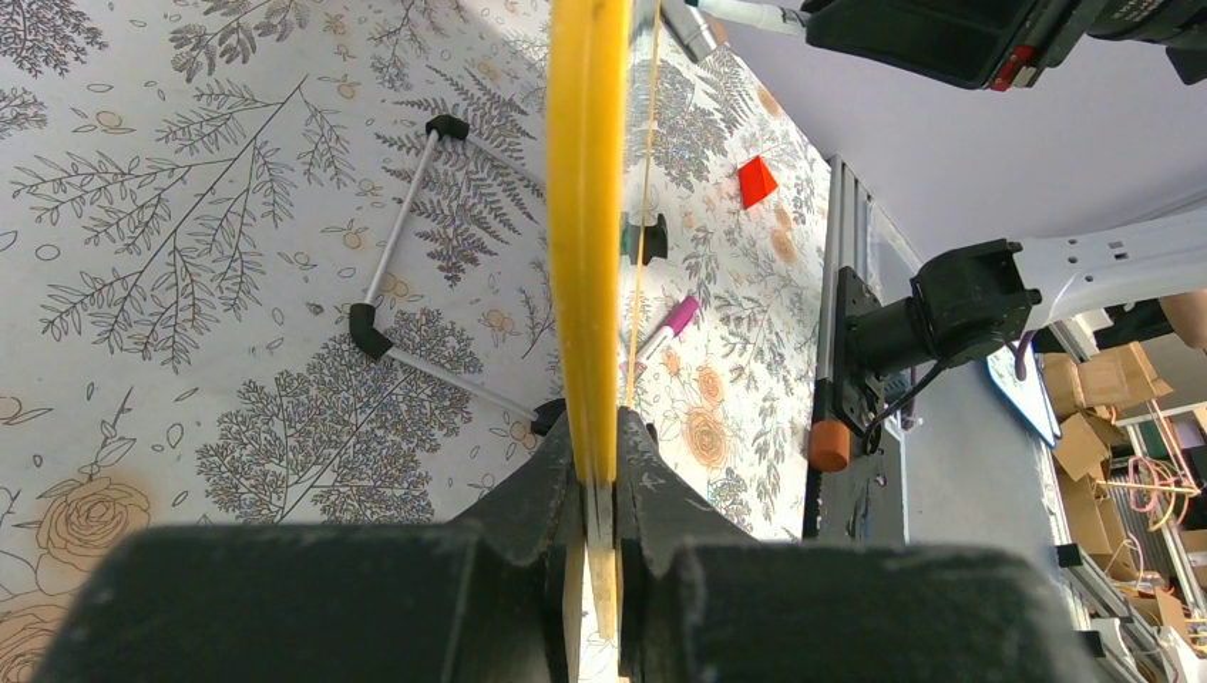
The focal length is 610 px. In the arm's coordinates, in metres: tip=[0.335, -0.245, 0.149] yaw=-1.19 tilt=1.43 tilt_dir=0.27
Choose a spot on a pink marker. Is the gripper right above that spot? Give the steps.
Pink marker: pixel (681, 316)
Spot straight below the gripper: (379, 529)
Error right in the image ≈ 0.177 m
Error up in the image ≈ 0.169 m
Image right, in the arm's axes = (cos(yaw), sin(yaw)) = (cos(-1.19), sin(-1.19)) = (0.372, -0.928)
Image up, in the arm's axes = (-sin(yaw), cos(yaw)) = (0.928, 0.372)
Move = error right × image right + error up × image up = 0.177 × (0.372, -0.928) + 0.169 × (0.928, 0.372) = (0.223, -0.101) m
Target = tip + move = (0.335, -0.245) + (0.223, -0.101) = (0.558, -0.346) m
Distance to move = √(0.223² + (-0.101)²) = 0.245 m
Lined up (within 0.02 m)? 0.245 ≥ 0.02, so no
